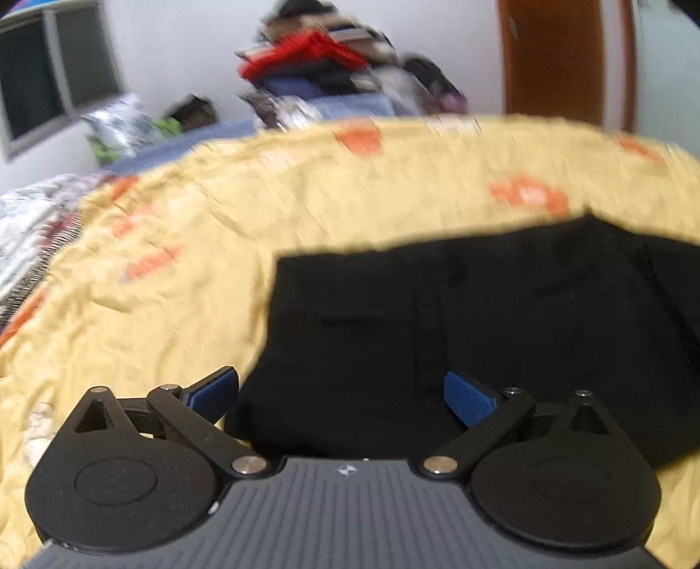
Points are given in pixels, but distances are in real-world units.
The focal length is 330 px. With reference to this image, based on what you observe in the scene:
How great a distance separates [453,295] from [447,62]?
235.9cm

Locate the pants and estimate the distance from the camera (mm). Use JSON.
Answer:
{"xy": [436, 314], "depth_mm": 201}

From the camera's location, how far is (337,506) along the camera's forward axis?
0.05 m

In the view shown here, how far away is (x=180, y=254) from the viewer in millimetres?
323

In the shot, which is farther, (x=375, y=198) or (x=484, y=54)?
(x=484, y=54)

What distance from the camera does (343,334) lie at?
20.0 centimetres

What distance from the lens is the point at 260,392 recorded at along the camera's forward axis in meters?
0.17

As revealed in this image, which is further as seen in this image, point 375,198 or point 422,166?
point 422,166

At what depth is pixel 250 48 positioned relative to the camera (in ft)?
5.28

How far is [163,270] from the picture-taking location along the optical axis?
30.3 cm

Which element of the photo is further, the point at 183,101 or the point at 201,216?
the point at 183,101

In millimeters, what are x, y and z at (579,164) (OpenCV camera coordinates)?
(350, -196, 371)

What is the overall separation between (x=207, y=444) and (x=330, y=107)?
3.259 feet

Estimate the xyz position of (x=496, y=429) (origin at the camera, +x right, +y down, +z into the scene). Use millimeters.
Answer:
(39, 35, 73)

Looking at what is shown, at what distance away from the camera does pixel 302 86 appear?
140.7 centimetres

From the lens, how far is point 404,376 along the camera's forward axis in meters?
0.17

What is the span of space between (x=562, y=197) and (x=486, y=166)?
118mm

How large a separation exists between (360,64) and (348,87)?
24.4 cm
